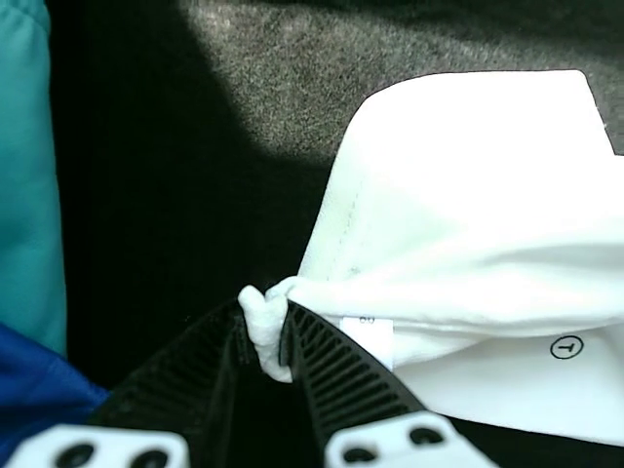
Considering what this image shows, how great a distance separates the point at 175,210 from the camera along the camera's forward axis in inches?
6.40

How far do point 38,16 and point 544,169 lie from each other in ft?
0.525

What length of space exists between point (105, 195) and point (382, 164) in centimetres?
10.1

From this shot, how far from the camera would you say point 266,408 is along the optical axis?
0.562 ft

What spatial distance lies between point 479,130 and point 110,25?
0.128 meters

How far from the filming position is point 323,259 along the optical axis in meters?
0.151

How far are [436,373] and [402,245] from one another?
0.162 feet

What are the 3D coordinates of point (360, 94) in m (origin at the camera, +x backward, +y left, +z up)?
(-0.150, -0.020, 0.045)

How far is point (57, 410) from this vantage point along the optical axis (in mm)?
152

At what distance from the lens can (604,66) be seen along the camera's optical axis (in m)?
0.139

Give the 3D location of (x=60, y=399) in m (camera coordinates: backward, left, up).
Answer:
(-0.151, 0.081, -0.058)

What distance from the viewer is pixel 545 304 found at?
0.138 metres

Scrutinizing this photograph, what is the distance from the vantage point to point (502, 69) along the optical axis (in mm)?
145

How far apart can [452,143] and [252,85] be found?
0.069 metres

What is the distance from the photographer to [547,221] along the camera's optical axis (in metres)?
0.133

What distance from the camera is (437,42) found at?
5.73 inches

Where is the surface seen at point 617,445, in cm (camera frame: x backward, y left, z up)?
(-16.1, -11.6, -8.0)

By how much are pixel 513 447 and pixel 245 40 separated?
0.581 ft
